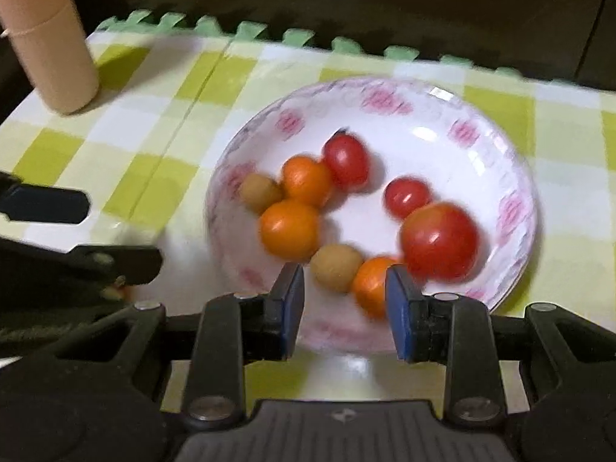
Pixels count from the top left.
Is the red tomato seen at (437, 237) less wide than 3 cm? nope
Does the red tomato seen at (437, 237) need moving right or left to be centred horizontally in the frame? left
